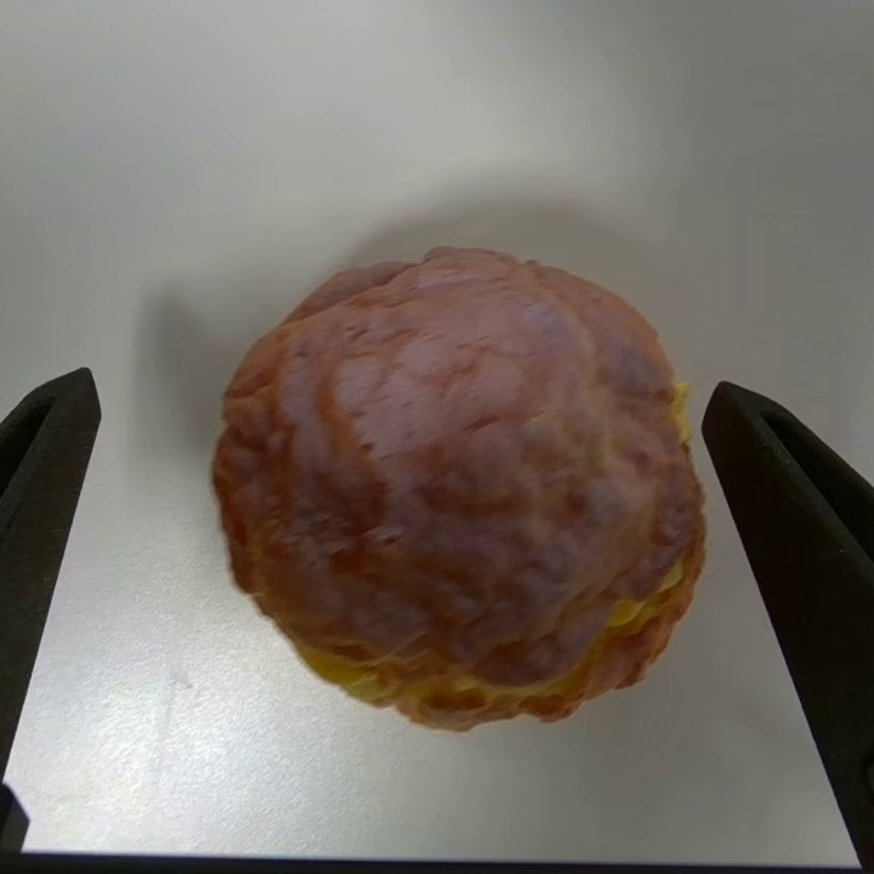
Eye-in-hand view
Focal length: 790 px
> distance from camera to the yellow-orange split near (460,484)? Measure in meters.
Roughly 0.094 m from the viewpoint.
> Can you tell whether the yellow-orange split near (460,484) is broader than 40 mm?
yep
